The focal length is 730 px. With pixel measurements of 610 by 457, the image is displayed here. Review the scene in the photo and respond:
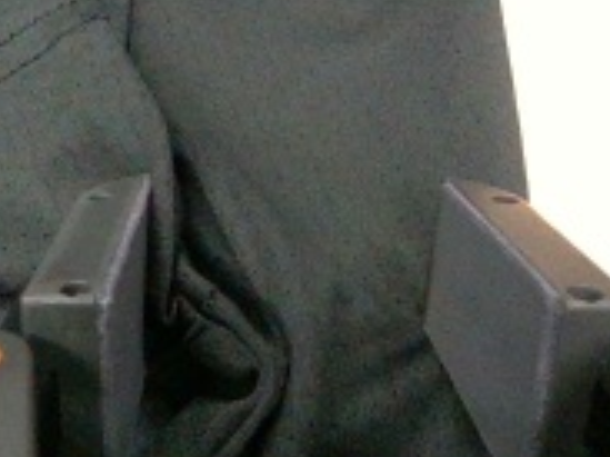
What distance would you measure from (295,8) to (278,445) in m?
0.092

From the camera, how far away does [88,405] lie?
7.4cm

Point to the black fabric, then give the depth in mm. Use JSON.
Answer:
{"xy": [235, 358], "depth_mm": 101}

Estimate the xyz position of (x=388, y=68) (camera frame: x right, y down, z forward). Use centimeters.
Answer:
(1.6, -3.1, 14.1)

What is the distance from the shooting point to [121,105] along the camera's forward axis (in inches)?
5.12

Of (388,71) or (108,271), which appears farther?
(388,71)

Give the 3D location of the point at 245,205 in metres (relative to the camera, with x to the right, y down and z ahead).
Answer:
(-0.010, -0.004, 0.122)

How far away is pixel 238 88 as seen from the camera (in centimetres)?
13.9

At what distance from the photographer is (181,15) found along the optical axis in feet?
0.488

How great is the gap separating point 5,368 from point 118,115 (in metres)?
0.073

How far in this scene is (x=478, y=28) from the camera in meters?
0.140

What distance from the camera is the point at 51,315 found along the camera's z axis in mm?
71

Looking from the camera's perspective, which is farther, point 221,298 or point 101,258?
point 221,298

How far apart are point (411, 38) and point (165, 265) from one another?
72 mm

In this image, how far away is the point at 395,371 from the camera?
0.105 meters

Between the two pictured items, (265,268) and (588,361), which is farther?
(265,268)

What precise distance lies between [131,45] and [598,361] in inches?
4.18

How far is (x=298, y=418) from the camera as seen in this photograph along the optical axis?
3.92 inches
